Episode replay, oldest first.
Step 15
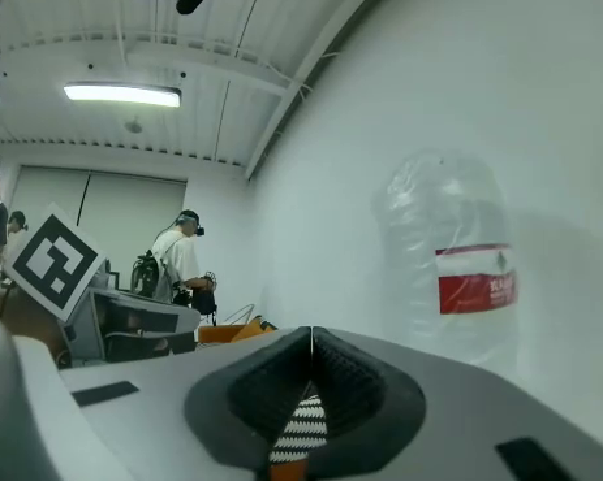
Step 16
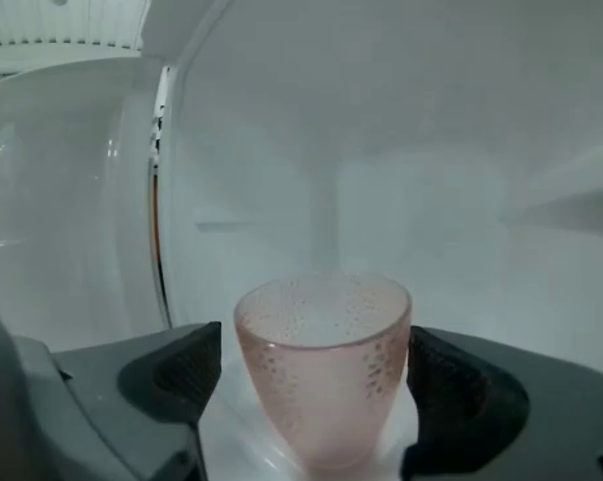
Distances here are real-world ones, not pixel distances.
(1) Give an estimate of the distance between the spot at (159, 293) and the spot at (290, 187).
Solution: 17.1 cm
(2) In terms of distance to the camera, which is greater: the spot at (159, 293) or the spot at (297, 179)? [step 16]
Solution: The spot at (297, 179)
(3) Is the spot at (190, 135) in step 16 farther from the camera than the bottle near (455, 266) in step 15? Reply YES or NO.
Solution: NO
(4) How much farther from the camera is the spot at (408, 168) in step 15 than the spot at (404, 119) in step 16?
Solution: 16.8 cm
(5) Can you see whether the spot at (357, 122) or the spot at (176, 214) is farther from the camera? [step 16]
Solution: The spot at (357, 122)
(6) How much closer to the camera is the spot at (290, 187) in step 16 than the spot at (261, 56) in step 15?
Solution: 107.7 cm
